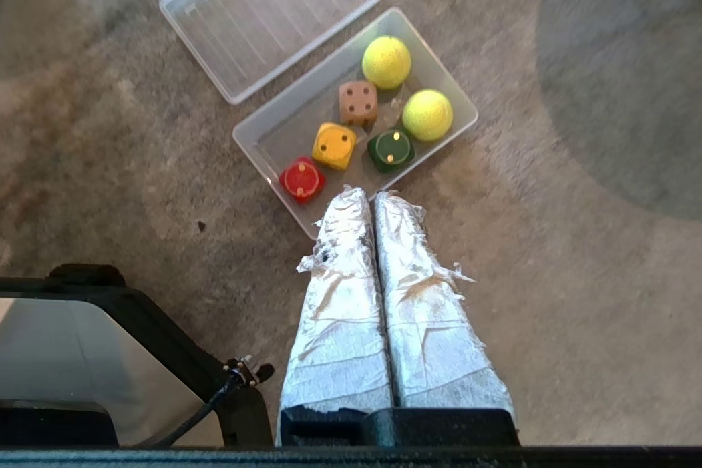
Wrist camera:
### As seen in the frame, should the yellow die @ (x=336, y=138) be carried up or down to reach the tennis ball @ (x=387, y=61)?
up

### With the tennis ball @ (x=387, y=61) as the reference, is the lid @ (x=250, y=28) to its left or right in the image?
left

### Is the red die @ (x=300, y=178) narrow enough to fit in a gripper that opens to 2 centimetres?
Nope

### Is the gripper opening of 4.3 centimetres too narrow to fit around the tennis ball @ (x=387, y=61)?
Yep

### I need the image direction: is the lid @ (x=250, y=28) up or down from the yellow die @ (x=336, y=138) in this shot?
up

### Down or up in the picture: which way must the red die @ (x=300, y=178) go to end up at the tennis ball @ (x=387, y=61)?
up

### Is the yellow die @ (x=336, y=138) over 3.2 centimetres wide?
Yep

